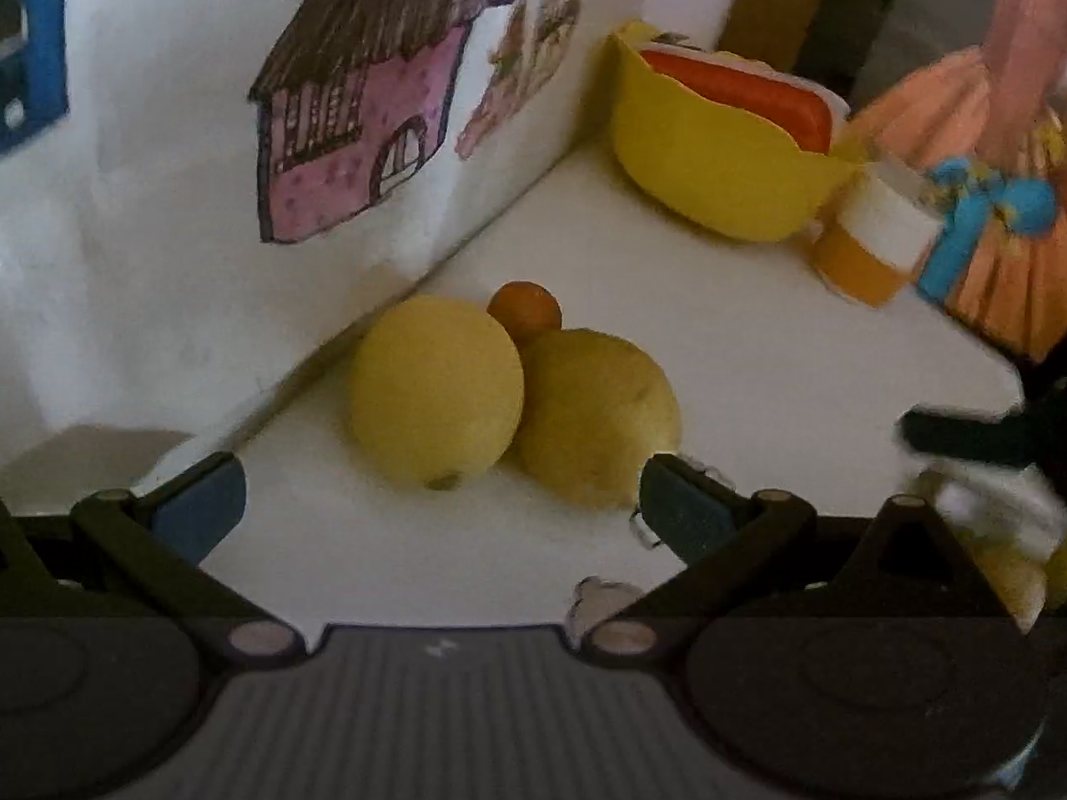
(1) Between the round yellow fruit @ [435, 383] and the yellow bowl @ [727, 168], how far is it?
(A) 5 cm
(B) 27 cm
(C) 9 cm
(D) 16 cm
Solution: B
(2) Could you tell me whether the round yellow fruit @ [435, 383] would fit into a gap 8.1 cm wide?
(A) Yes
(B) No
Solution: A
(3) In terms of distance to the camera, which is greater: the round yellow fruit @ [435, 383] or the small orange?
(A) the small orange
(B) the round yellow fruit
Solution: A
(4) Using depth, how far is the small orange @ [527, 311] from the orange-and-white cup @ [884, 228]?
(A) 31 cm
(B) 45 cm
Solution: A
